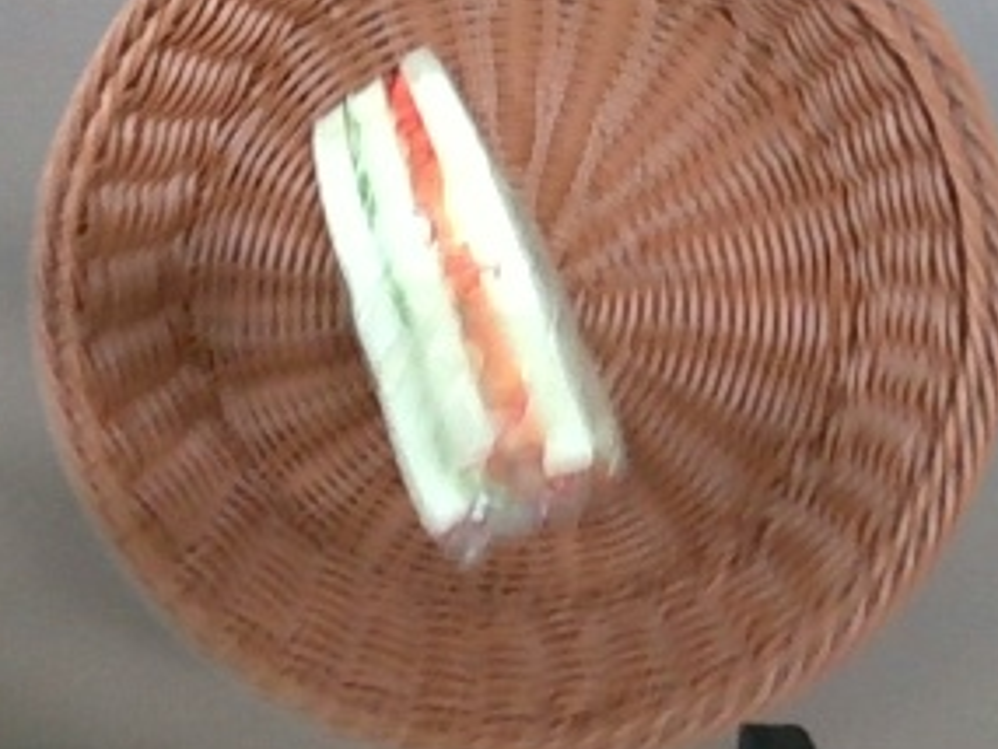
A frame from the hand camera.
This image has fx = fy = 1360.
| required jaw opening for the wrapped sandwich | 54 mm |
